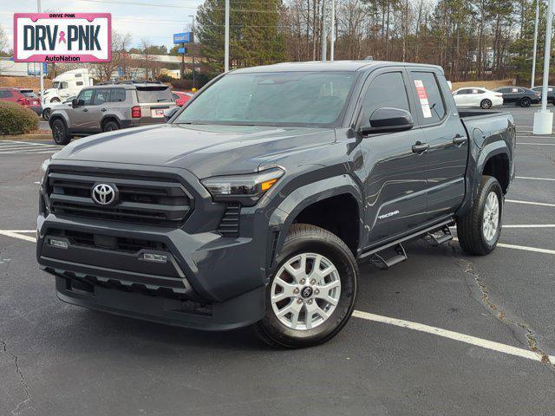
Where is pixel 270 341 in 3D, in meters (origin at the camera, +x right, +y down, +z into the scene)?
(-0.04, 0.85, 4.35)

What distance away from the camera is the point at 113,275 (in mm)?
4043

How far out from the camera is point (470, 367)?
419cm

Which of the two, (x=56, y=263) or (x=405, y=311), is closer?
(x=56, y=263)

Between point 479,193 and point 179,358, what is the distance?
3746mm

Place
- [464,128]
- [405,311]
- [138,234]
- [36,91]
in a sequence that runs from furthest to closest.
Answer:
1. [36,91]
2. [464,128]
3. [405,311]
4. [138,234]

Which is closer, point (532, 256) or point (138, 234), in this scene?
point (138, 234)

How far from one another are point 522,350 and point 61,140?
62.0 feet

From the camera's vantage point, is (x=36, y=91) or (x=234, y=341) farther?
(x=36, y=91)

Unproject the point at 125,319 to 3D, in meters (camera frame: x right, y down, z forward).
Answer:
(-1.12, 0.82, 5.06)

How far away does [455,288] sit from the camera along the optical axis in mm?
5910

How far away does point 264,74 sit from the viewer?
578 cm

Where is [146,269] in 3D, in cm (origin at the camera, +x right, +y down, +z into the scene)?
(-75, 35, 392)

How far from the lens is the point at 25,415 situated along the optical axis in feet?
11.6

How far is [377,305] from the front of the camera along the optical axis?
543 centimetres

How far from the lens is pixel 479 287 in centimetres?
594

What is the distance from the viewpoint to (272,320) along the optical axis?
13.9 ft

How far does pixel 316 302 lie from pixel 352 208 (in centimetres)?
75

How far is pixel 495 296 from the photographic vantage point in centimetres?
565

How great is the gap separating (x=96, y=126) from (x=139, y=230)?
1671cm

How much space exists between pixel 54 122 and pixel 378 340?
18.6 meters

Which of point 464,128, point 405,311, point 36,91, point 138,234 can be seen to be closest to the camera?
point 138,234

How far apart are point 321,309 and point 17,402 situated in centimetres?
191
